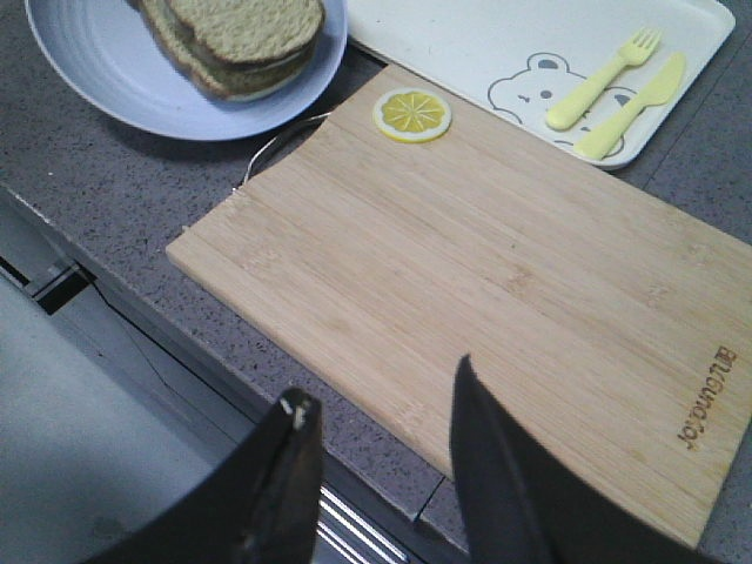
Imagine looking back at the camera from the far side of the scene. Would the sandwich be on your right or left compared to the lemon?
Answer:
Right
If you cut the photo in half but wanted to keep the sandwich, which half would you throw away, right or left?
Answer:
Right
